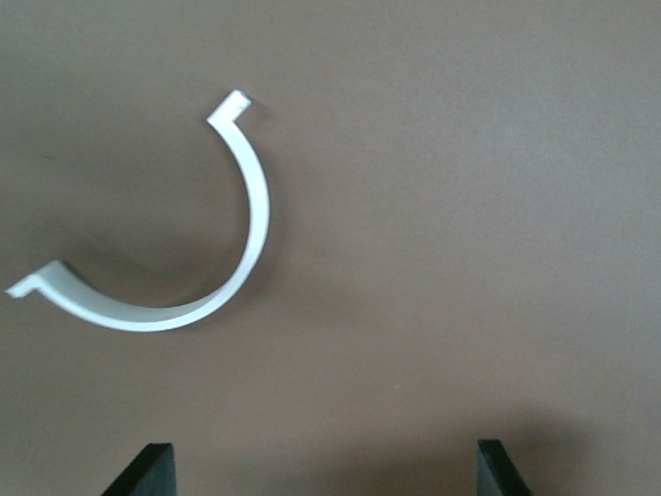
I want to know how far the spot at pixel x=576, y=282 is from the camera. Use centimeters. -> 35.5 cm or so.
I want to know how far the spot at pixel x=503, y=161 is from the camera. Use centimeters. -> 33.6 cm or so.
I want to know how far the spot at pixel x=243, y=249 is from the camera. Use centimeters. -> 34.9 cm or so.
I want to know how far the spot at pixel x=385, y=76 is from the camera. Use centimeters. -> 32.4 cm or so.
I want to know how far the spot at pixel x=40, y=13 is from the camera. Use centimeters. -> 31.5 cm or so.
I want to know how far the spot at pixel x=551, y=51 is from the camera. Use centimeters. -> 32.0 cm or so.
